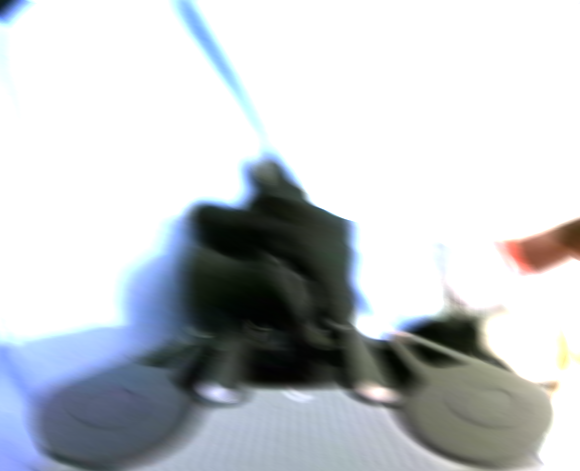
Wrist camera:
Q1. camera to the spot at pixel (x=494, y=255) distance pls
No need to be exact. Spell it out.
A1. one hundred fourteen centimetres

